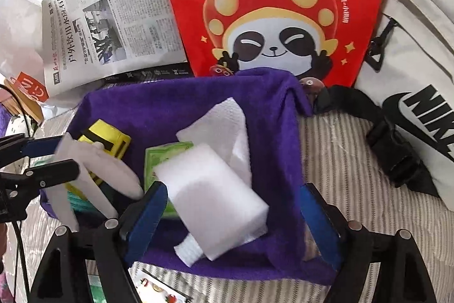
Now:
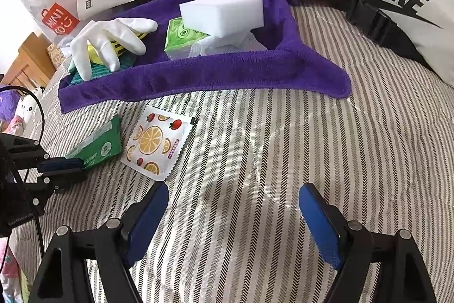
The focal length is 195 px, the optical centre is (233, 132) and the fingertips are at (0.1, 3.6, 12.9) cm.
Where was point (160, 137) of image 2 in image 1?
out of view
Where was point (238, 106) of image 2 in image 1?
[229, 293]
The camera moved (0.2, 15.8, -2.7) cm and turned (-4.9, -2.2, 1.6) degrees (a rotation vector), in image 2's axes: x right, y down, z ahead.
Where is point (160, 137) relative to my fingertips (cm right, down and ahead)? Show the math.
Same point in image 1: out of view, so can't triangulate
Estimated depth ≈ 16.9 cm
Right of the camera ≈ -6.7 cm
Down from the camera ≈ 0.5 cm
From the fingertips = (right, down, depth) - fingertips = (-6.7, 0.5, 16.9) - (0.1, 3.6, 12.9) = (-6.8, -3.1, 4.0) cm
Between the fingers? no
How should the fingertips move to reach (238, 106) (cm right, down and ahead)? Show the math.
Same point in image 1: (229, 293)
Lens distortion: too large to triangulate
Estimated depth ≈ 17.1 cm
Right of the camera = (x - centre x) · depth / focal length = (238 - 233) · 17.1 / 195 = 0.4 cm
Down from the camera = (y - centre y) · depth / focal length = (106 - 132) · 17.1 / 195 = -2.3 cm
From the fingertips = (right, down, depth) - fingertips = (0.4, -2.3, 17.1) - (0.1, 3.6, 12.9) = (0.3, -5.9, 4.2) cm
Between the fingers? no
